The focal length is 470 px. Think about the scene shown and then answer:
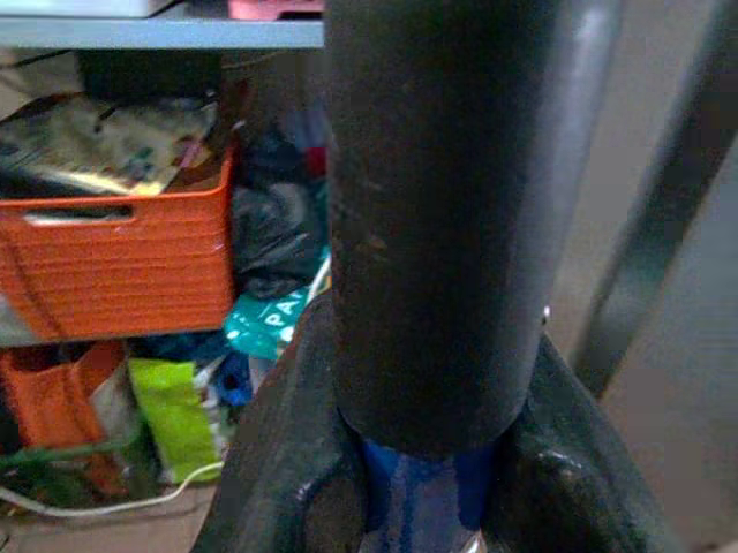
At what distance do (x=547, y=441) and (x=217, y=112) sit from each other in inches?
26.29

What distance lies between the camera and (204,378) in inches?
28.64

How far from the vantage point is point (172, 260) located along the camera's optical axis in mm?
531

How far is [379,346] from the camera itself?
5.2 cm

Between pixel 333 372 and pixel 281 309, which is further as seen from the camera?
pixel 281 309

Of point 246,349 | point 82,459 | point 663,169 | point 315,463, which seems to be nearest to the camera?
point 315,463

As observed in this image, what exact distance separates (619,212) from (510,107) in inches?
17.11

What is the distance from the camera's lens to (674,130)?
1.175 feet

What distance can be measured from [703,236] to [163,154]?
566 millimetres

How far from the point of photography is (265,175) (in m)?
0.594

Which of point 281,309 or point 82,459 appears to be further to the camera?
point 82,459

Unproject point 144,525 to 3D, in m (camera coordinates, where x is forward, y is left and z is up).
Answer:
(0.877, 0.417, -0.475)

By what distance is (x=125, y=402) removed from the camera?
771 mm

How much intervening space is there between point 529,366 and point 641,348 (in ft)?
1.518

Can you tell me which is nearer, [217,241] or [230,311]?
[217,241]

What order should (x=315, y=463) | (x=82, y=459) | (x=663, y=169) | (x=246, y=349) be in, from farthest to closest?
(x=82, y=459) > (x=246, y=349) > (x=663, y=169) > (x=315, y=463)

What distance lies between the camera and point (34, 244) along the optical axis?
48.8 centimetres

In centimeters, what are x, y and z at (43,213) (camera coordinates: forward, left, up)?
(47.4, 32.8, 5.9)

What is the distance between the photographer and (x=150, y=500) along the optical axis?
867 millimetres

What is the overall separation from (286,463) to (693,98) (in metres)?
0.403

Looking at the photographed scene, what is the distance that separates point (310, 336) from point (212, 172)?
547 millimetres

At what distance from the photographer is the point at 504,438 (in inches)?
2.40

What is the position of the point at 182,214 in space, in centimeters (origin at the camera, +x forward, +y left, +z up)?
(49.4, 19.4, 6.0)
